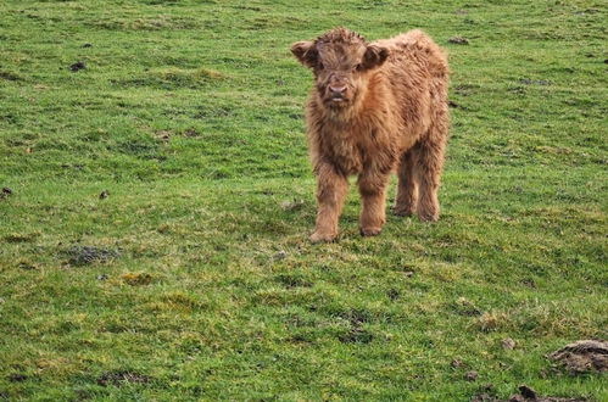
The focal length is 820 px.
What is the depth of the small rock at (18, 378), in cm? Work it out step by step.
Edge pixels: (9, 378), (27, 378)
Actual span: about 15.8 cm
Apparent span = 27 - 9 = 18 px
Distance = focal length * actual span / apparent span = 820 * 15.8 / 18 = 719.8 cm
